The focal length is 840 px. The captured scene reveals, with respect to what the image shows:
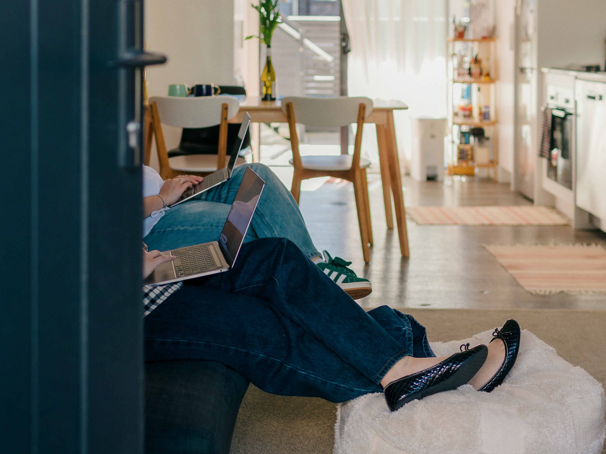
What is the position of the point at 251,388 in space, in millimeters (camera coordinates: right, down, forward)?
(-155, 486, 2509)

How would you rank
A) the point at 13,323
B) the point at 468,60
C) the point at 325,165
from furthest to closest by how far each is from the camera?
the point at 468,60
the point at 325,165
the point at 13,323

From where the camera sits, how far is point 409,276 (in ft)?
12.7

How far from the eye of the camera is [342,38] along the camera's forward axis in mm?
8121

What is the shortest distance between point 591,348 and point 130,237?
230cm

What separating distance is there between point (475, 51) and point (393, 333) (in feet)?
19.7

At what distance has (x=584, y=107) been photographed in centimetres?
484

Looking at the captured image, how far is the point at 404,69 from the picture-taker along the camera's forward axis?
309 inches

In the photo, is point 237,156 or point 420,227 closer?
point 237,156

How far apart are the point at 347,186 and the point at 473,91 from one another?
72.4 inches

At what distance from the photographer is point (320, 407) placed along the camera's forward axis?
2.33m

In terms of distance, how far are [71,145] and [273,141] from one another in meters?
8.23

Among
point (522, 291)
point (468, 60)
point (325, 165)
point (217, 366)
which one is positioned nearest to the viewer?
point (217, 366)

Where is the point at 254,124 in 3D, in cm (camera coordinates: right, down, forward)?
(-36, -75, 618)

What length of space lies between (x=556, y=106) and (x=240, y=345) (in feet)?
14.0

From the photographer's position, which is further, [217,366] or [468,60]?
[468,60]

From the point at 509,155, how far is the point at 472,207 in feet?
3.75

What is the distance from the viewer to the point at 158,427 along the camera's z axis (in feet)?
4.49

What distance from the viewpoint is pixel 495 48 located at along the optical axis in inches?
282

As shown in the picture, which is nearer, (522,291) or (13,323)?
(13,323)

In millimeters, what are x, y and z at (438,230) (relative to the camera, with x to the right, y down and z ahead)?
(799, 20, 4992)

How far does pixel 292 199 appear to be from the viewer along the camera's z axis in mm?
2840

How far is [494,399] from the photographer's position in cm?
167
